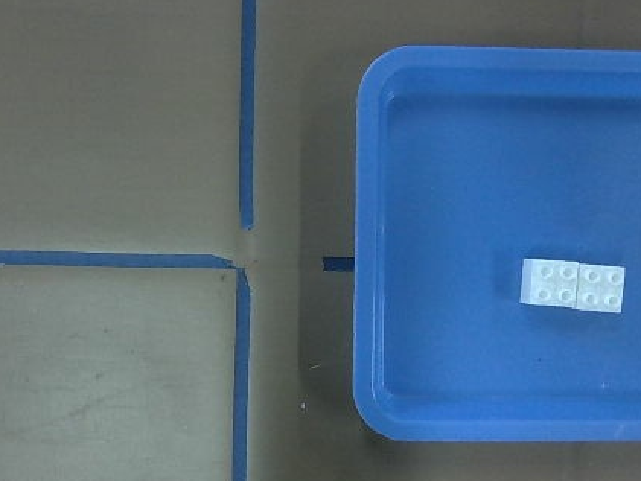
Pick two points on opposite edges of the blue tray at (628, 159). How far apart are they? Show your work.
Physical size ≈ 25.7 cm
Opposite edges: (563, 50), (563, 439)
Size in the image = 439 - 50 = 389 px
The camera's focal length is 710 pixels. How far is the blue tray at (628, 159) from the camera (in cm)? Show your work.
Depth = focal length * physical size / size in the image = 710 * 25.7 / 389 = 46.9 cm
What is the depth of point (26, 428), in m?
0.50
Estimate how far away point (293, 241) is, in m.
0.50
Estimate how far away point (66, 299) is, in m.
0.49
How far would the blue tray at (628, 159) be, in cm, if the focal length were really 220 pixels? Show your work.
Depth = focal length * physical size / size in the image = 220 * 25.7 / 389 = 14.5 cm
